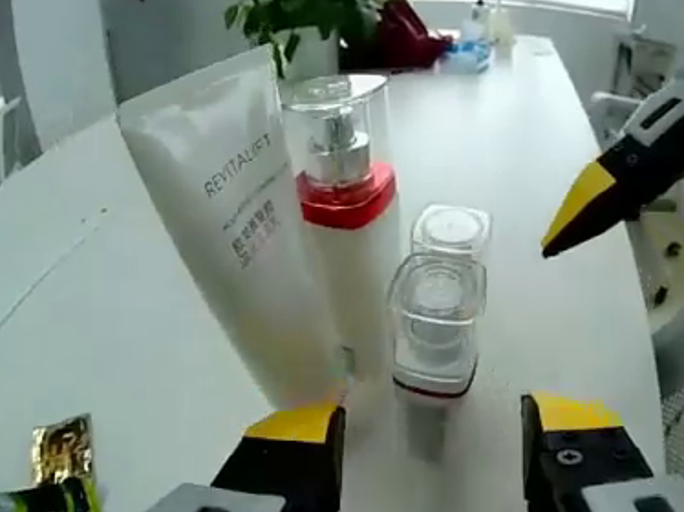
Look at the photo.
- what depth is the point at (235, 134) at
Roughly is fine.
- The depth of the point at (235, 134) is 10 centimeters.
- Tell which is farther away: the point at (427, 507) or the point at (613, 6).
- In this photo, of the point at (427, 507) and the point at (613, 6), the more distant one is the point at (613, 6).
- Let me know the depth of the point at (408, 344). Roughly is fine.
- The camera sees the point at (408, 344) at a depth of 12 centimeters.
- Estimate the camera's range to the point at (624, 88). Roughly is fine.
- The estimated depth of the point at (624, 88) from the camera is 152 centimeters.
- Depth estimate for the point at (496, 105), please. Roughly is fine.
- The image puts the point at (496, 105) at a depth of 60 centimeters.
- distance from the point at (478, 234) to the point at (613, 6)? Roughly is fine.
- Taking depth into account, the point at (478, 234) and the point at (613, 6) are 238 centimeters apart.
- Need depth of the point at (478, 234) from the camera. Roughly is fine.
- Measured from the camera, the point at (478, 234) is 13 centimeters away.
